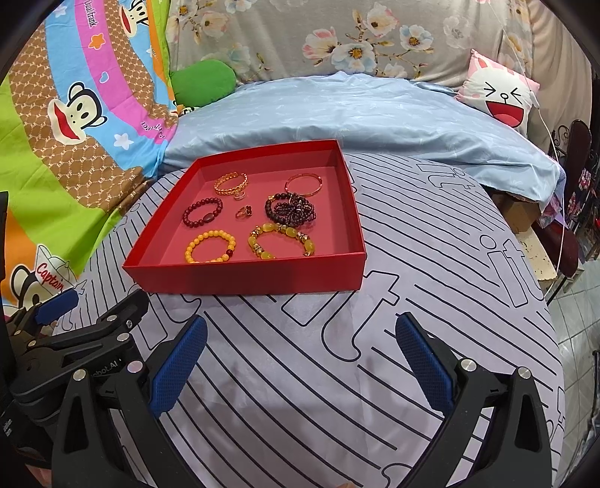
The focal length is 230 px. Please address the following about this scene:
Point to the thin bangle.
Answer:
(304, 184)

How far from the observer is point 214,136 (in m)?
0.469

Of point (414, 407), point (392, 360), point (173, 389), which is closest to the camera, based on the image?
point (173, 389)

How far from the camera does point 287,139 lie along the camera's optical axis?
1.495 feet

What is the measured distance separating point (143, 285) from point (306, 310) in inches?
7.27

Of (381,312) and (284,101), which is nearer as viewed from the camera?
(381,312)

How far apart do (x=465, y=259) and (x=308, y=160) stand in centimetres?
27.2

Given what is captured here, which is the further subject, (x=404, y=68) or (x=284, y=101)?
(x=404, y=68)

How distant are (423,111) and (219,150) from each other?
1.900 feet

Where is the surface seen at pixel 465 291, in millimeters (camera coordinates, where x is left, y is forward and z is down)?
(-161, 185, 38)

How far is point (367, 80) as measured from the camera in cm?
81.4

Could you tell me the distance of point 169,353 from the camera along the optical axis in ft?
0.237

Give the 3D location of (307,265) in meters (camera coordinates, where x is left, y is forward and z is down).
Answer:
(-0.005, 0.178, 0.010)

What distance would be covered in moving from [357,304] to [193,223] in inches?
9.37

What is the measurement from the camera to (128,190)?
409mm

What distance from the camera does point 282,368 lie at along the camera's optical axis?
16.8 cm

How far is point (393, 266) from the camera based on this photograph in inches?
8.63

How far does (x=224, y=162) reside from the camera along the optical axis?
358 millimetres
